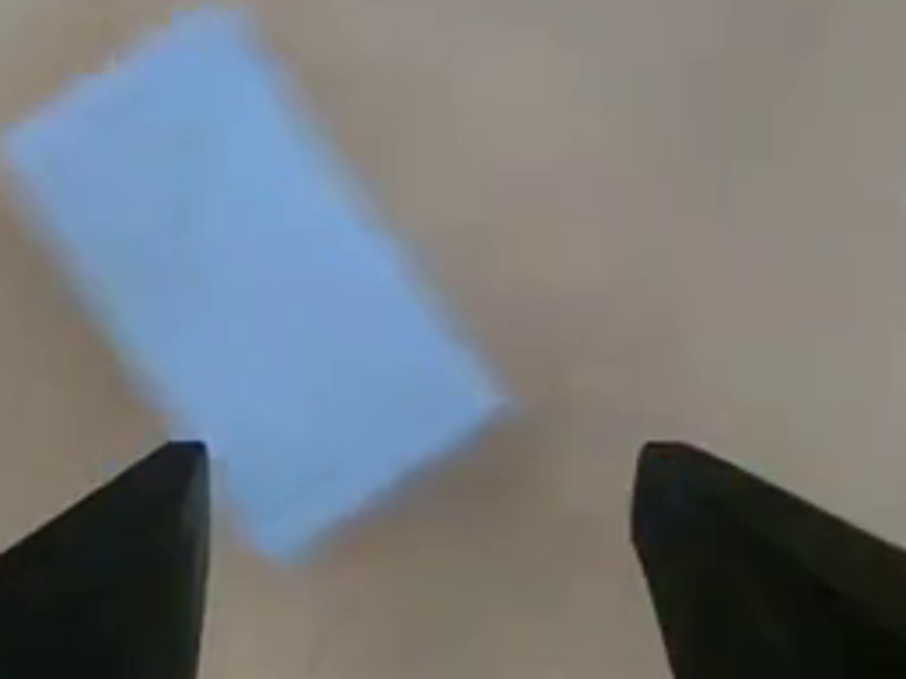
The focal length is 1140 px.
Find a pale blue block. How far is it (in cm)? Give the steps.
Location: (295, 355)
Edges: (127, 361), (364, 199)
Apparent size = √((364 - 127)² + (361 - 199)²) = 287 px
Real size ≈ 3.7 cm
Distance from the camera = focal length × real size / apparent size = 1140 × 3.7 / 287 = 14.7 cm
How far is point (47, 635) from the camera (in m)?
0.067
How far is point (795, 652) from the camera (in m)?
0.078
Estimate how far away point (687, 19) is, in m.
0.153
